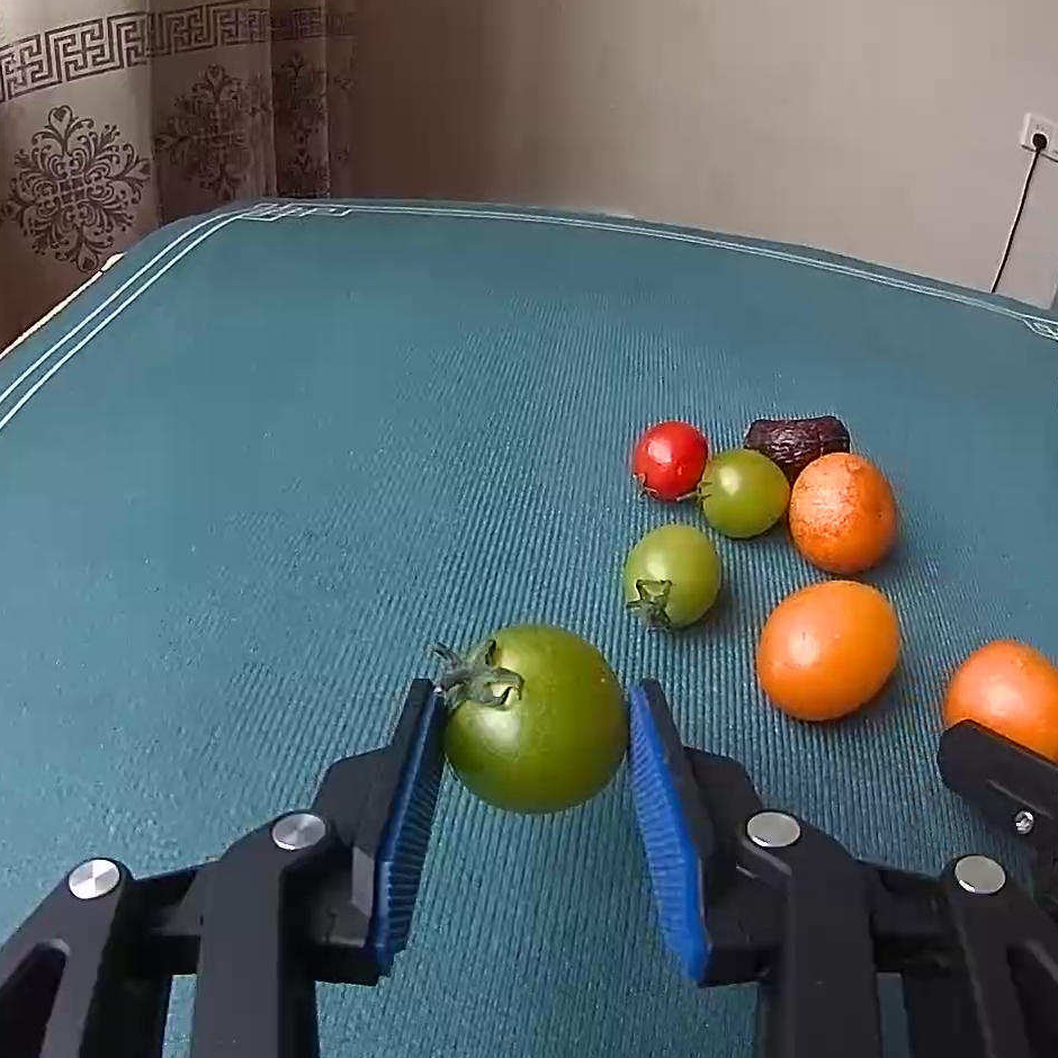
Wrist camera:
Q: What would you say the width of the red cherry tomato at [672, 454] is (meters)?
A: 0.025 m
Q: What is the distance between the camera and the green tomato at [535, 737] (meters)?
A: 0.113 m
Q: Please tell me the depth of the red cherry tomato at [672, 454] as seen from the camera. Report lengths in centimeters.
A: 23.0 cm
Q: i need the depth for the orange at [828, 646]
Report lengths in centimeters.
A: 16.6 cm
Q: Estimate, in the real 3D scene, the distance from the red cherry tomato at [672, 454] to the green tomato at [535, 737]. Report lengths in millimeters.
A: 140 mm
